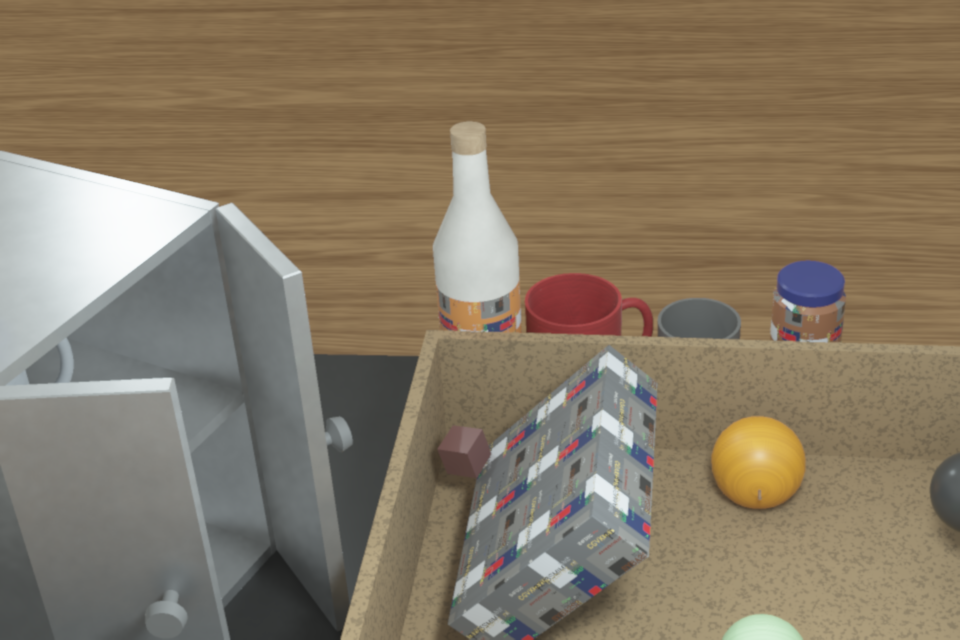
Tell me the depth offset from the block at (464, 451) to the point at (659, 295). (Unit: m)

Approximately 1.65 meters.

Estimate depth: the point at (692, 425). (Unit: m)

Approximately 1.32 meters.

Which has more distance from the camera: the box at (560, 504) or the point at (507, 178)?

The point at (507, 178).

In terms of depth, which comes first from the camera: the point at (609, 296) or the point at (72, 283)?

The point at (72, 283).

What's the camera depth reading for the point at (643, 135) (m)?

Approximately 3.45 meters.

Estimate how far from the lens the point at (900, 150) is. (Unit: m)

Approximately 3.33 meters.

